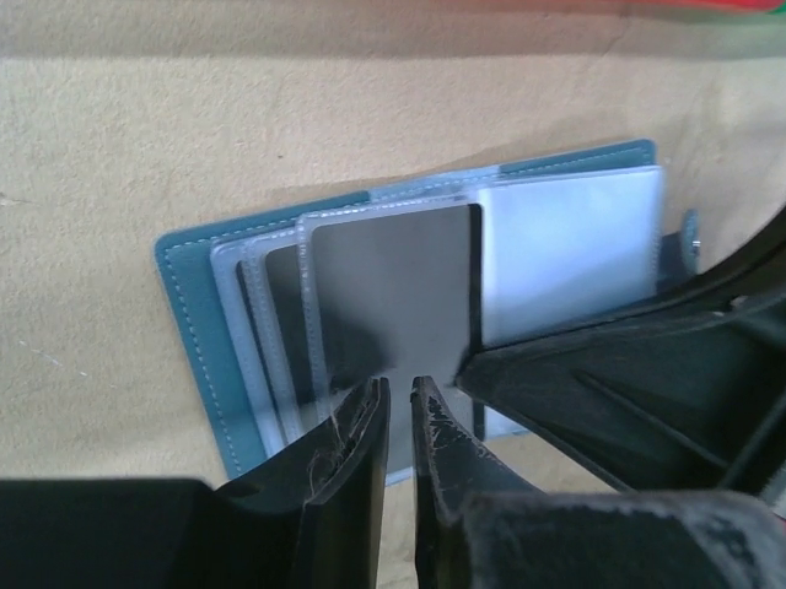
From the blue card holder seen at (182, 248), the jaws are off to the right as seen in the photo.
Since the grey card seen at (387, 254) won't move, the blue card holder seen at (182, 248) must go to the right in the image to meet it.
